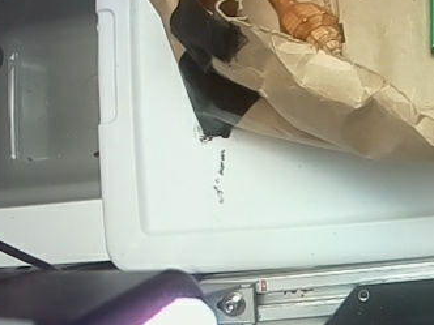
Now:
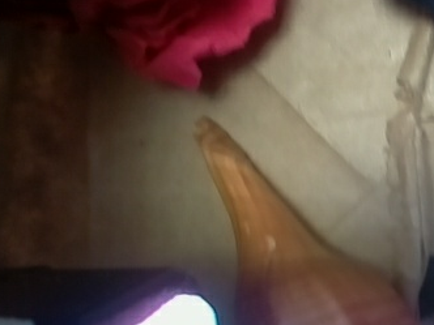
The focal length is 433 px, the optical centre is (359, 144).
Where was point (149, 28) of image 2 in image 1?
out of view
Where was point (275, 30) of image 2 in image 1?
out of view
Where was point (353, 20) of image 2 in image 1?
out of view
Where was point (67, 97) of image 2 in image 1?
out of view
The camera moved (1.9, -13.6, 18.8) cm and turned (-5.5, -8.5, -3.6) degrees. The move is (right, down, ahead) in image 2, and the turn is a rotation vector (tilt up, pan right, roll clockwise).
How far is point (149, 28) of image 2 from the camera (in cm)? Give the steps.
Match in image 1: out of view, so can't triangulate
Depth by eye ~ 8.9 cm
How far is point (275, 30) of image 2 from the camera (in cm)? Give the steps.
Match in image 1: out of view, so can't triangulate
Depth by eye ~ 10.5 cm
